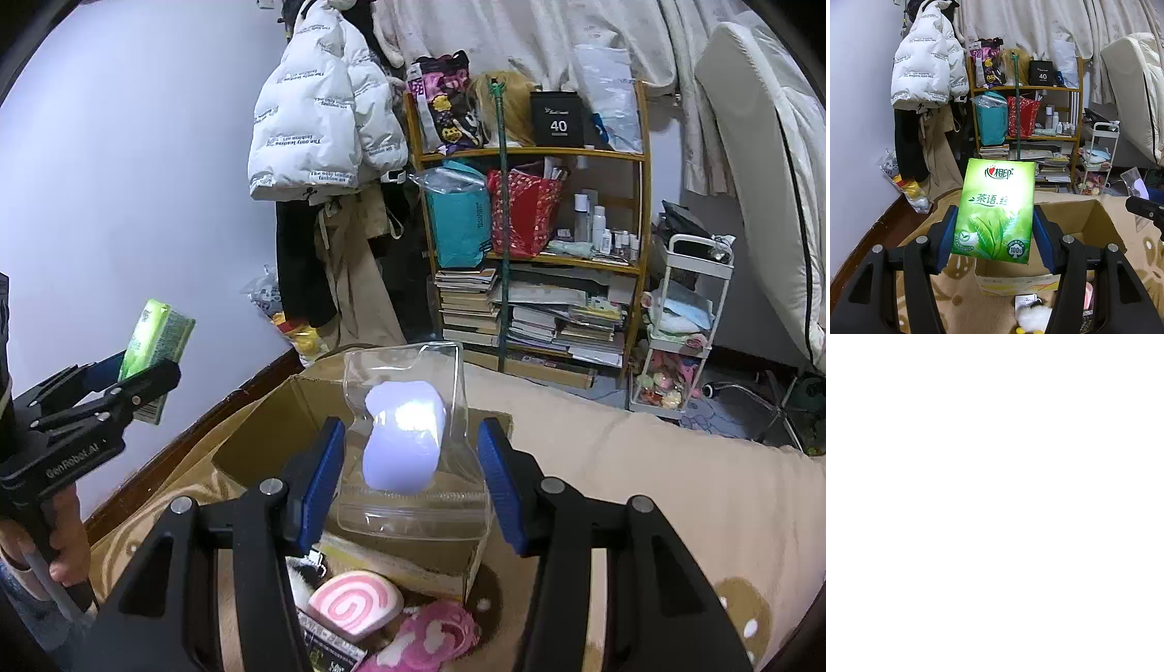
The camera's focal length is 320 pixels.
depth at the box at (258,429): 30.0 cm
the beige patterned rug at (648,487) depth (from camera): 25.9 cm
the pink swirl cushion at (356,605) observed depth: 18.3 cm
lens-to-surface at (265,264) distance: 113.3 cm
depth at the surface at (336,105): 62.8 cm
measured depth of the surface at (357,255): 103.7 cm
